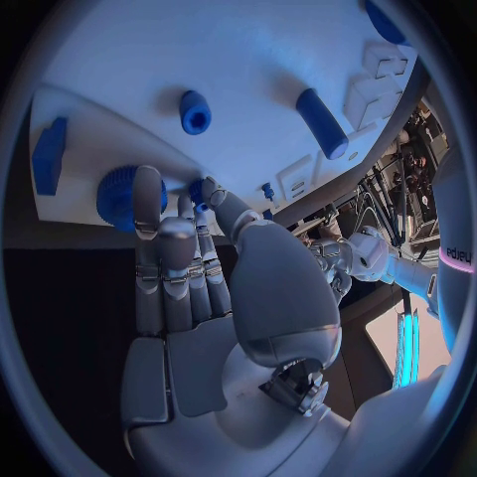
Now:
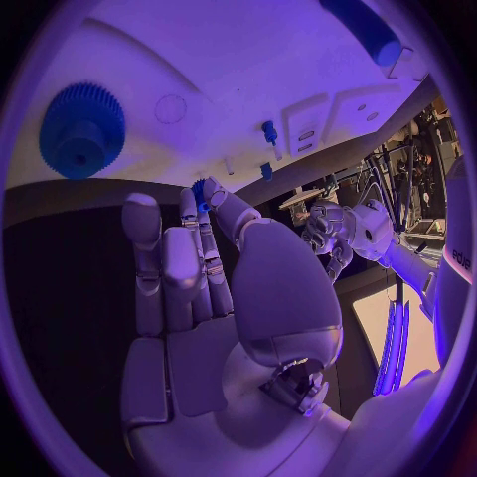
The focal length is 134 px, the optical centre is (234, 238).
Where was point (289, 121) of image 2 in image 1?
[282, 181]
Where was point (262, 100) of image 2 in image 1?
[261, 172]
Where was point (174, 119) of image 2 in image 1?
hidden
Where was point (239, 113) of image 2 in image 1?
[245, 183]
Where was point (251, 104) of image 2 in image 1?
[253, 176]
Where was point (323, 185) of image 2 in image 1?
[323, 214]
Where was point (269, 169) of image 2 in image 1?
[270, 213]
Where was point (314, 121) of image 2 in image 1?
[302, 175]
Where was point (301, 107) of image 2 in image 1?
[291, 169]
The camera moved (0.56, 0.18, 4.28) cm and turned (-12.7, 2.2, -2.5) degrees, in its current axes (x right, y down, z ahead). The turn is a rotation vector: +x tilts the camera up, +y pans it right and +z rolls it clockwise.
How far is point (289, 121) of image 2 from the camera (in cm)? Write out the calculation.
Match in image 1: (282, 181)
Lens distortion: too large to triangulate
Depth by eye: about 11.5 cm
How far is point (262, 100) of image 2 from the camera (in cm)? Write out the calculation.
Match in image 1: (261, 172)
Lens distortion: too large to triangulate
Depth by eye: about 9.0 cm
